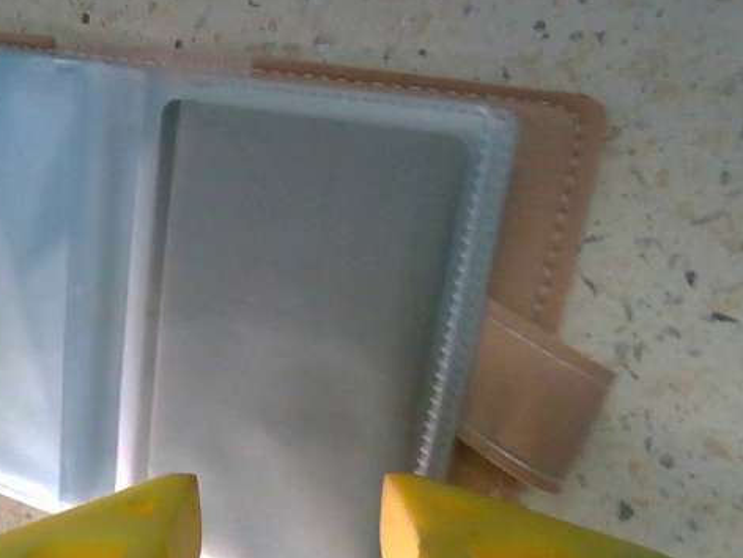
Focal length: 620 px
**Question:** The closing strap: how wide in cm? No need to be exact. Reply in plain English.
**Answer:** Best guess: 2 cm.

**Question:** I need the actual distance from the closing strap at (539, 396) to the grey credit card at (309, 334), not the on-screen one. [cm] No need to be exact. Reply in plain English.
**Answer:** About 4 cm.

